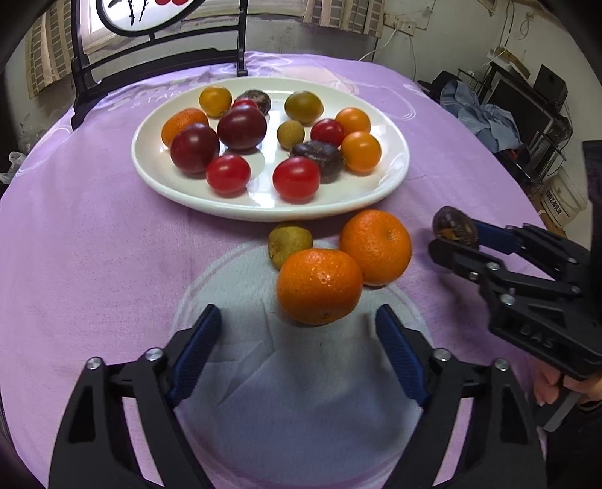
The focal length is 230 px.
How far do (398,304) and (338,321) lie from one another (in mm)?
44

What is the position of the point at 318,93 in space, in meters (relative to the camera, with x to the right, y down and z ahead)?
(0.028, -0.203, 0.257)

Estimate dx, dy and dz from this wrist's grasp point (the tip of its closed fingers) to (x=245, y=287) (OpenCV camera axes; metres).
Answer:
(-0.030, -0.011, 0.002)

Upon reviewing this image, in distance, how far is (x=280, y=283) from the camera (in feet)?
0.345

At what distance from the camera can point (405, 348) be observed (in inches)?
3.05

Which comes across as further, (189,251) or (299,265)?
(189,251)

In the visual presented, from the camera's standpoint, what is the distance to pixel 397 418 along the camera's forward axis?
0.318 ft

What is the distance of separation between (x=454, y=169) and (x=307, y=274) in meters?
0.268

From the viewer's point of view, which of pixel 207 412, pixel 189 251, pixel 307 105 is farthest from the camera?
pixel 307 105

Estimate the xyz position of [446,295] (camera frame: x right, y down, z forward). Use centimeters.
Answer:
(11.0, 3.6, 14.4)

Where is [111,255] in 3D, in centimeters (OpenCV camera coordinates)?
(-13.5, 0.6, 12.9)

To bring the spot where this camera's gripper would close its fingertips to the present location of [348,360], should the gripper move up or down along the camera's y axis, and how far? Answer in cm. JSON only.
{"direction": "down", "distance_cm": 2.8}

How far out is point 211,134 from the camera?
14.8 cm

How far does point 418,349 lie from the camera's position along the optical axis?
7.4 centimetres

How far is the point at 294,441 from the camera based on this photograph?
0.088m

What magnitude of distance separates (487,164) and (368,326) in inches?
14.54

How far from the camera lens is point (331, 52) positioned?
2.617ft

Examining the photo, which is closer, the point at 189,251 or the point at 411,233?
the point at 189,251

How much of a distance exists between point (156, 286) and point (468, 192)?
1.060 feet

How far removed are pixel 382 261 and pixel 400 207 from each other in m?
0.093

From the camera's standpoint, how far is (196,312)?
12.0 cm

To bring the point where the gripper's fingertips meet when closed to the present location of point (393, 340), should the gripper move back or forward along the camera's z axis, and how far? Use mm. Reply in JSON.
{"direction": "back", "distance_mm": 41}

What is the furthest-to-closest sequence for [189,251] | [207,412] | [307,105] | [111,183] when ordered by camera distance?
1. [307,105]
2. [111,183]
3. [189,251]
4. [207,412]

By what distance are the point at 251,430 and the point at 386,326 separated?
86 mm

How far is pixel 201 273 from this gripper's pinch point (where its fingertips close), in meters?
0.062

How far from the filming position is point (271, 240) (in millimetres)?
132

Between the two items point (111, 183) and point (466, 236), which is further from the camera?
point (111, 183)
